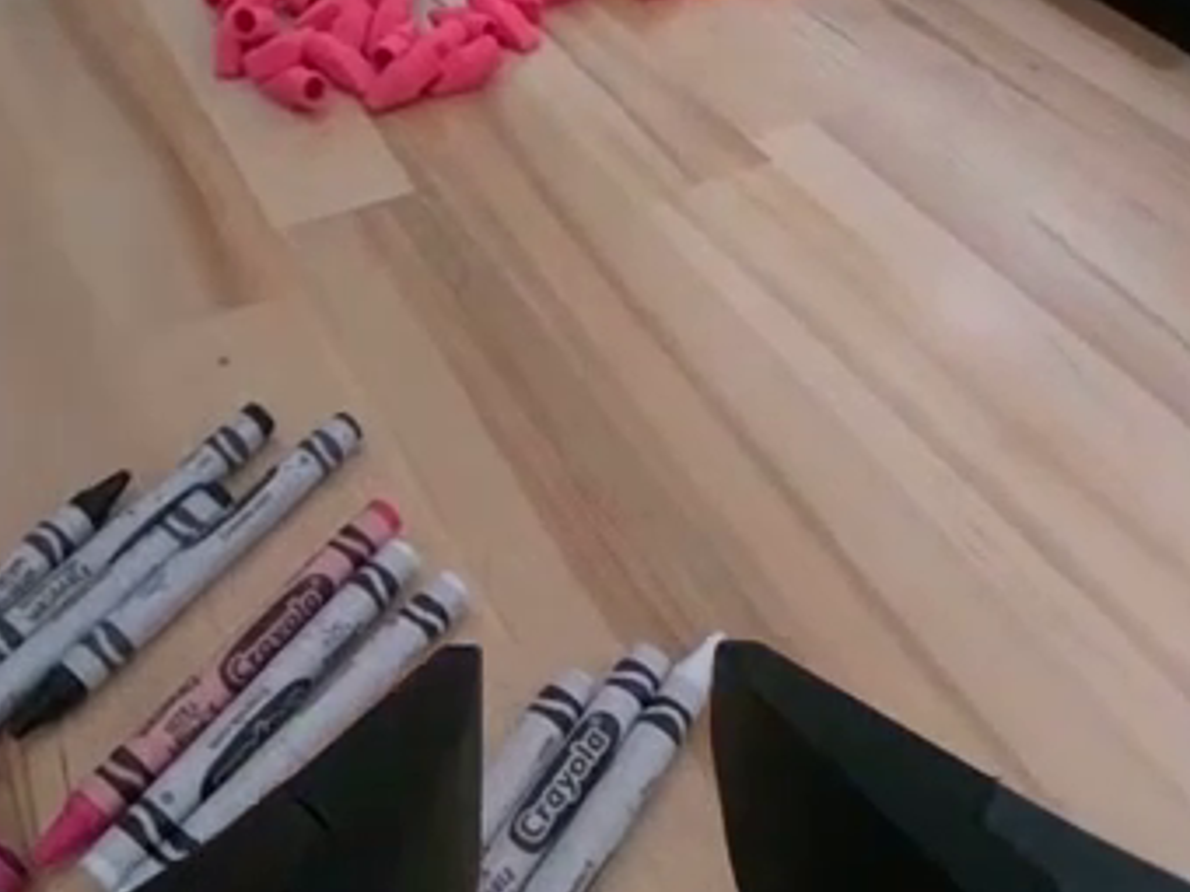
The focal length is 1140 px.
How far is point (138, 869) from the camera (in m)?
0.184
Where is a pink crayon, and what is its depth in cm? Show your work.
Pixel: (117, 781)
Edges: (38, 860), (389, 509)
Size in pixels = sqrt((389 - 38)^2 + (860 - 509)^2) = 496 px
Real size: about 9.0 cm
Depth = focal length * real size / size in pixels = 1140 * 9.0 / 496 = 20.7 cm
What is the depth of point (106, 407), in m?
0.260
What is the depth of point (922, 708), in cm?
20.8
